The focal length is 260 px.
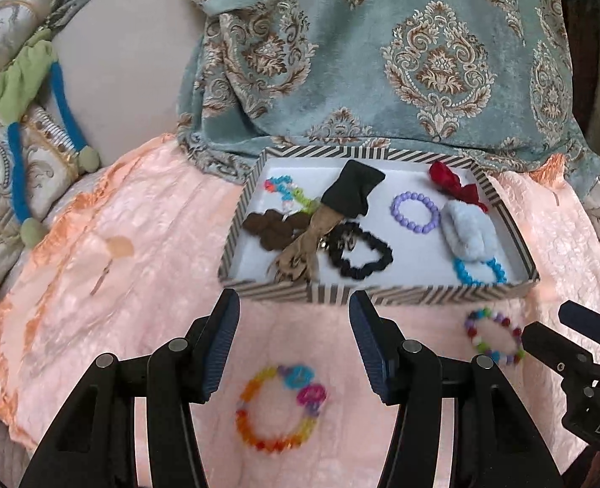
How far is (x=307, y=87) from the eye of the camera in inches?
14.63

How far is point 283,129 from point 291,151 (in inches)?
3.27

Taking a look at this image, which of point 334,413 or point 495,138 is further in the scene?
point 495,138

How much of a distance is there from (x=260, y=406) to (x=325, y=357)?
66 mm

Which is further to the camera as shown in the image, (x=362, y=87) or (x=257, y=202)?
(x=362, y=87)

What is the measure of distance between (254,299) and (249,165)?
23.8 cm

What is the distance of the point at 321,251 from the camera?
0.867 feet

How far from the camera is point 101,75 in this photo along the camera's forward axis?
1.255 feet

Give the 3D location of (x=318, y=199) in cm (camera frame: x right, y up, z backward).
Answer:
(2.4, 5.6, -32.0)

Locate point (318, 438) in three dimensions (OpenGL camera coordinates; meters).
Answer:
(0.015, -0.141, -0.150)

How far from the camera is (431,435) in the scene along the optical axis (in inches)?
1.66

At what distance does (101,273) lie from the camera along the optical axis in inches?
10.51

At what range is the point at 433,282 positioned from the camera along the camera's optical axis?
0.24 m

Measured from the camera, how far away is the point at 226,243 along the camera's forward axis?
0.24m

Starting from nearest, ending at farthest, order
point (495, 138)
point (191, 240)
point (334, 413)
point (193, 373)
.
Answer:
point (193, 373)
point (334, 413)
point (191, 240)
point (495, 138)

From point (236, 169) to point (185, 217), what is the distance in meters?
0.13

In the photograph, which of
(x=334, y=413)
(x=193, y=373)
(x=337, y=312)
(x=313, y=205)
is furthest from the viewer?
(x=313, y=205)

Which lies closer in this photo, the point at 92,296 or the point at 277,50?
the point at 92,296

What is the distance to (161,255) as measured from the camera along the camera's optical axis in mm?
254

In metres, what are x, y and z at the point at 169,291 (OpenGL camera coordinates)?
(-0.133, -0.049, -0.238)

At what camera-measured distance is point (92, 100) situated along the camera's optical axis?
42.4 cm

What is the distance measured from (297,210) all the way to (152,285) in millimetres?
189

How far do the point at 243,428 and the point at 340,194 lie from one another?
24.3cm
